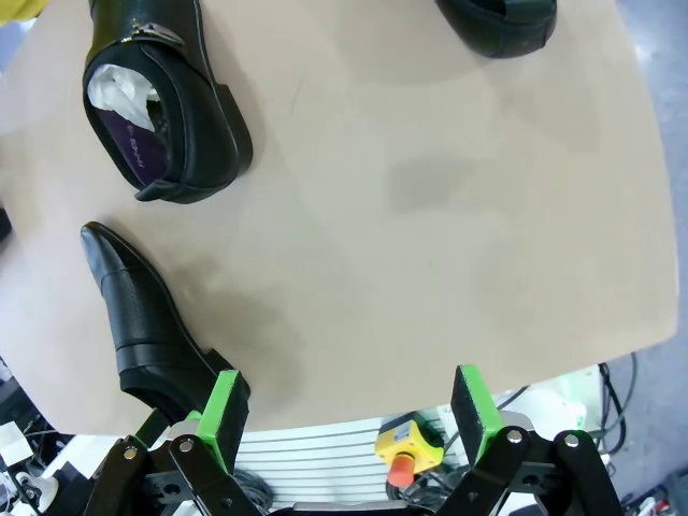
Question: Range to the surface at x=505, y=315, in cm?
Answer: Estimated at 30.7 centimeters.

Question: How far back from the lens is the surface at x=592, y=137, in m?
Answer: The depth is 0.230 meters.

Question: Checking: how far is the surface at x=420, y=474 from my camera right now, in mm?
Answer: Roughly 592 millimeters.

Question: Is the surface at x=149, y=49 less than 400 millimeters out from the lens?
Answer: Yes.

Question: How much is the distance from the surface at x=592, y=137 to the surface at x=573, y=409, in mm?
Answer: About 392 millimeters, straight-line.

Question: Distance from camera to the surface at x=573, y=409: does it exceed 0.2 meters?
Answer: Yes.

